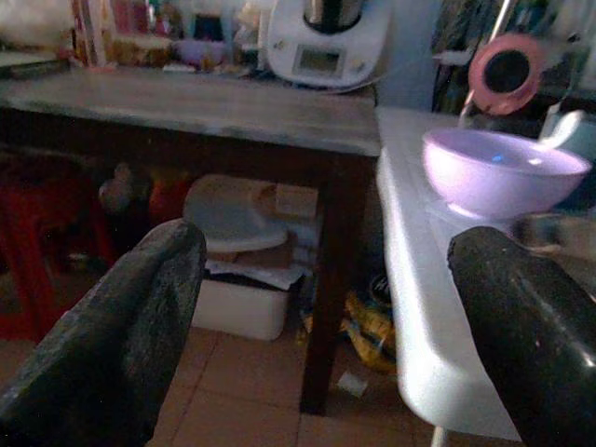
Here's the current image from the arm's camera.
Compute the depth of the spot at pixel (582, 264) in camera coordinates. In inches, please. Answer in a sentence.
Looking through the camera, the spot at pixel (582, 264) is about 10.9 in away.
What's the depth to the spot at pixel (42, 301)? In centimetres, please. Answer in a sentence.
In this image, the depth of the spot at pixel (42, 301) is roughly 89.4 cm.
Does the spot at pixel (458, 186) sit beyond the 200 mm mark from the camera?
yes
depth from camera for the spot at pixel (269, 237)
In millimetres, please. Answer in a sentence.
The spot at pixel (269, 237) appears at a camera distance of 997 mm.
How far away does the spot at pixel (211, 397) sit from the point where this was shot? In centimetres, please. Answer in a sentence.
The z-distance from the camera to the spot at pixel (211, 397) is 90.4 cm.
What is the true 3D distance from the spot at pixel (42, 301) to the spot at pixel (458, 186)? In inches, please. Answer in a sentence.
The vector from the spot at pixel (42, 301) to the spot at pixel (458, 186) has a length of 38.0 in.
